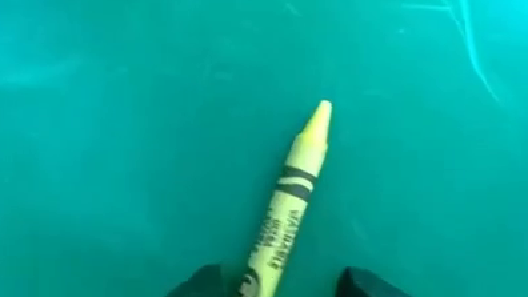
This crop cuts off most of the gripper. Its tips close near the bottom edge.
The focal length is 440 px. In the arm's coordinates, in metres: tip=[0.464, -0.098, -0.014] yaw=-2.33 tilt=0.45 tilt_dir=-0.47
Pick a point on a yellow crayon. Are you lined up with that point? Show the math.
Yellow crayon: at (279, 232)
Where the gripper would land: (290, 289)
Offset right in the image ≈ -0.001 m
Offset up in the image ≈ 0.014 m
Image right, in the arm's axes = (cos(yaw), sin(yaw)) = (cos(-2.33), sin(-2.33)) = (-0.688, -0.725)
Image up, in the arm's axes = (-sin(yaw), cos(yaw)) = (0.725, -0.688)
Move = offset right × image right + offset up × image up = -0.001 × (-0.688, -0.725) + 0.014 × (0.725, -0.688) = (0.011, -0.009) m
New position = tip + move = (0.464, -0.098) + (0.011, -0.009) = (0.475, -0.107) m
Length of the move = √(0.011² + (-0.009)²) = 0.014 m
Lined up (within 0.02 m)? 0.014 < 0.02, so yes
